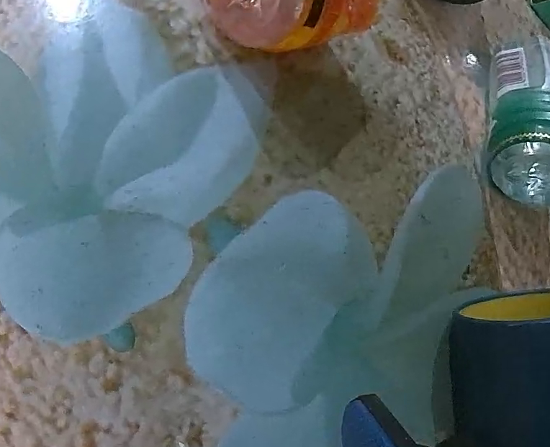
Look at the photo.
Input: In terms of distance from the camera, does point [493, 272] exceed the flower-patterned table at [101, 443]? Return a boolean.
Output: True
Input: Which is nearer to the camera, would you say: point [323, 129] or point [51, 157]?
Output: point [51, 157]
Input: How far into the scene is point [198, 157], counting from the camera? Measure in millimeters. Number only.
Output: 173
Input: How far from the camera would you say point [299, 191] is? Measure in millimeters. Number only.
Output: 187
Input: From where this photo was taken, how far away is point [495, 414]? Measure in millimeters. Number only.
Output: 157
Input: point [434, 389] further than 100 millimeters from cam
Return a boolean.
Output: True
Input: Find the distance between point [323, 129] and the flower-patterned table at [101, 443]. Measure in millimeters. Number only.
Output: 160
